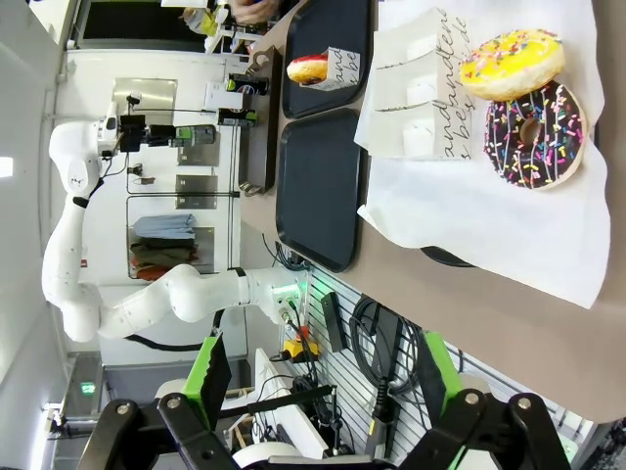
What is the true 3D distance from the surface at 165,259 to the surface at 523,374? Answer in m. 4.15 m.
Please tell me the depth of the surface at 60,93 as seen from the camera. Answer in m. 3.20 m.
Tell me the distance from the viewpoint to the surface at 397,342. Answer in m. 0.66 m.
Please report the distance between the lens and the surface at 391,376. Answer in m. 0.68 m.
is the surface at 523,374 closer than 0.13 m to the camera No.
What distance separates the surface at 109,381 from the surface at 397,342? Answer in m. 4.57 m.
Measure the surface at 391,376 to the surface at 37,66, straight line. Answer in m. 4.26 m.
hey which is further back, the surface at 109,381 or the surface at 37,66 The surface at 109,381.
